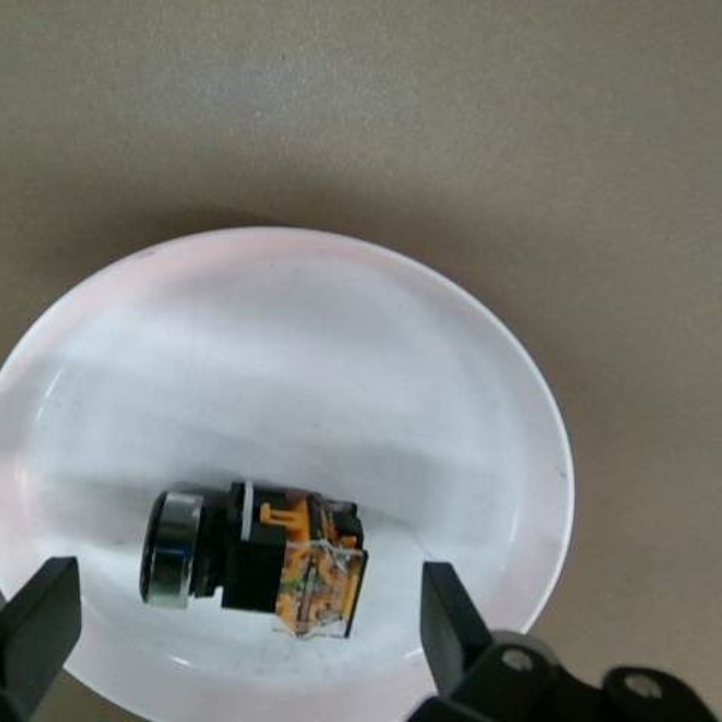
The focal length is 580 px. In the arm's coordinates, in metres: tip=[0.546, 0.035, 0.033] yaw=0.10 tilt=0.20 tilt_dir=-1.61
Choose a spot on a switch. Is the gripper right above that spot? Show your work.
Switch: pixel (257, 558)
Going straight down, the gripper lands at: (257, 558)
Error right in the picture ≈ 0.000 m
Error up in the picture ≈ 0.000 m
Picture right, in the arm's axes = (cos(yaw), sin(yaw)) = (cos(0.10), sin(0.10)) = (0.995, 0.100)
Picture up, in the arm's axes = (-sin(yaw), cos(yaw)) = (-0.100, 0.995)
Move = error right · picture right + error up · picture up = 0.000 · (0.995, 0.100) + 0.000 · (-0.100, 0.995) = (0.000, 0.000) m
Goal = tip + move = (0.546, 0.035) + (0.000, 0.000) = (0.546, 0.035) m
Distance to move = √(0.000² + 0.000²) = 0.000 m
Lined up (within 0.02 m)? 0.000 < 0.02, so yes
